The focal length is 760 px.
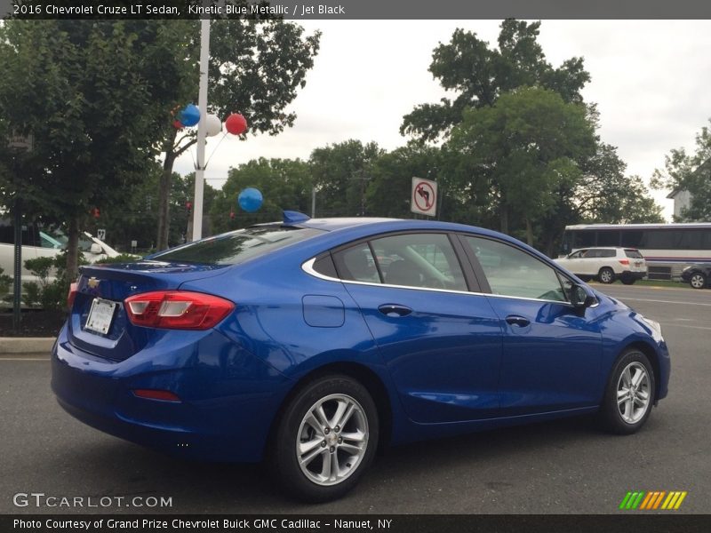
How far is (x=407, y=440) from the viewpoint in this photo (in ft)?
13.7

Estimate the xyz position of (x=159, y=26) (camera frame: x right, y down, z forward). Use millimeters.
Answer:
(-2575, -3159, 10000)

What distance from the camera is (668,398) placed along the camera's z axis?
6730mm

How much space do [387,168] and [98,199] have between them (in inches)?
2306

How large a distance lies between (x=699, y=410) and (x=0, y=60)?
28.0ft

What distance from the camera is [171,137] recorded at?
11.7 meters

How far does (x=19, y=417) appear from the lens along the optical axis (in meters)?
5.46

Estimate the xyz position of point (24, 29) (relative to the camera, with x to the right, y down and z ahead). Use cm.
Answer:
(-403, -288, 927)

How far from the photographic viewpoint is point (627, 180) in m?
64.2

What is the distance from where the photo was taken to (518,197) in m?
47.1

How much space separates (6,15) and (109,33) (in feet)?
4.30

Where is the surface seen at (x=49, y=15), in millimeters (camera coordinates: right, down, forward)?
(-3822, -3134, 9500)

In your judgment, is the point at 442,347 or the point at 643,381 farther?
the point at 643,381

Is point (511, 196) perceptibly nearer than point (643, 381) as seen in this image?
No

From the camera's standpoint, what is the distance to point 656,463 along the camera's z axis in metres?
4.69

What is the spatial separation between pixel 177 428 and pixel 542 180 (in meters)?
44.6

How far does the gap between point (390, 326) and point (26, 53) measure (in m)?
7.00

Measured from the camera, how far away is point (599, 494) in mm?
4062

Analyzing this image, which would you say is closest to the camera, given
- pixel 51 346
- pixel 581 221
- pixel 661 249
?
pixel 51 346

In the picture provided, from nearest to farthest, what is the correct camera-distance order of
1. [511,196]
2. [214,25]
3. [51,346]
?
[51,346] → [214,25] → [511,196]

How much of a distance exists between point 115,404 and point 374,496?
139 centimetres

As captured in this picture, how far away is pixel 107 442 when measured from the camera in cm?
483
